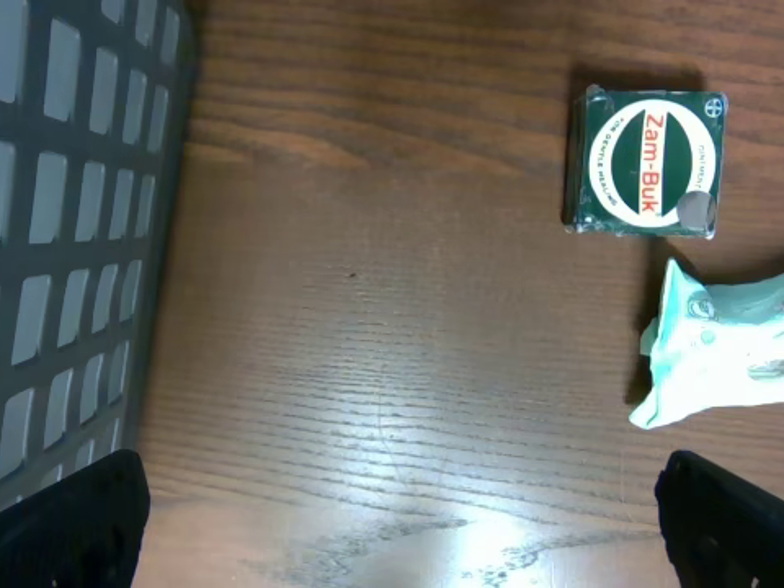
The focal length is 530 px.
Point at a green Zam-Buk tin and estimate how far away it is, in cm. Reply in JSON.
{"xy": [645, 146], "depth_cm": 23.3}
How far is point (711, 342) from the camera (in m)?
0.228
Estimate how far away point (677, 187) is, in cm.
23.3
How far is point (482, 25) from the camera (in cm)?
25.4
